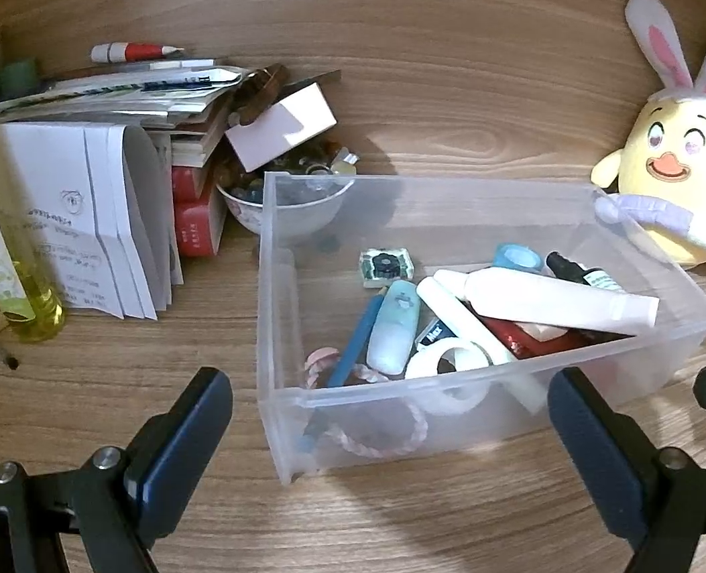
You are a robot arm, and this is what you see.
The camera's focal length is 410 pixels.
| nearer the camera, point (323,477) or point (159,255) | point (323,477) |
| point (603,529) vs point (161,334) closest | point (603,529) |
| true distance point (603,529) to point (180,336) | 270 mm |
